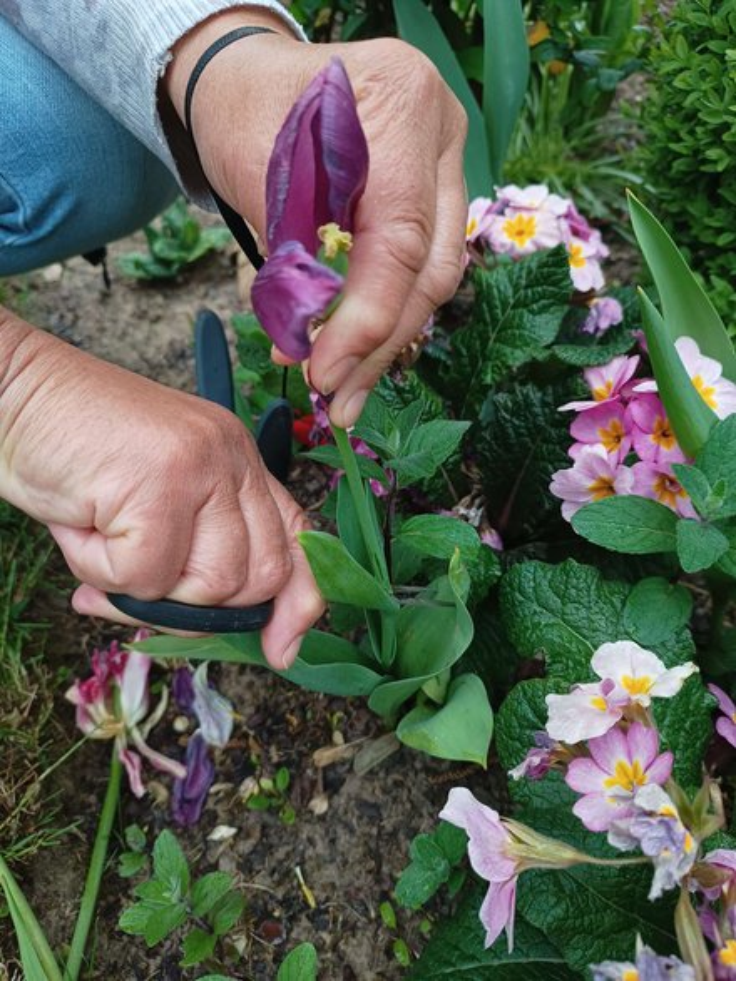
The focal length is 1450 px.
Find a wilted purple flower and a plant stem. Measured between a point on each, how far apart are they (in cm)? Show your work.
Wilted purple flower: at (311, 209), depth ≈ 33.2 cm
Plant stem: at (94, 871), depth ≈ 50.2 cm
Gap in the image plane ≈ 21.3 cm
Depth gap = 50.2 - 33.2 = 17.0 cm
Straight-line distance = sqrt(gap in the image plane^2 + depth gap^2) = sqrt(21.3^2 + 17.0^2) = 27.3 cm
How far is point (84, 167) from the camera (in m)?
0.578
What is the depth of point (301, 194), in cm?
32.9
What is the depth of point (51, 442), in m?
0.391
